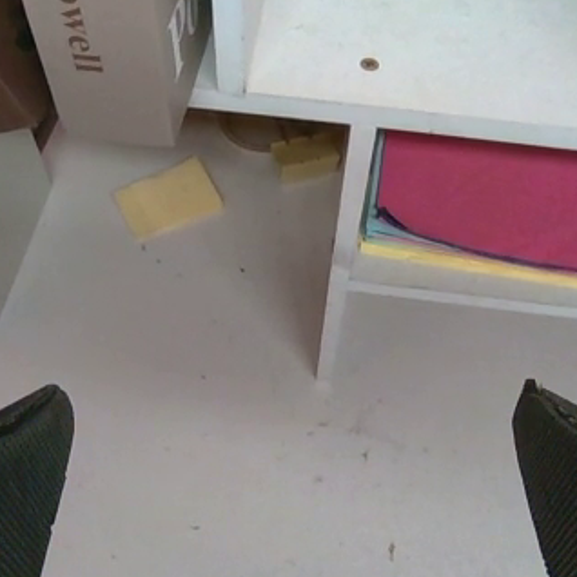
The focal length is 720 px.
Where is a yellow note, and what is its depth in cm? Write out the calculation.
Location: (176, 198)
Edge pixels: (125, 219), (212, 182)
Size in pixels = √((212 - 125)² + (219 - 182)²) = 95 px
Physical size ≈ 7.6 cm
Depth = focal length × physical size / size in pixels = 720 × 7.6 / 95 = 57.6 cm
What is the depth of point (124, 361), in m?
0.50
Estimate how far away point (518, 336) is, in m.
0.52
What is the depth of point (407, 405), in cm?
49.1
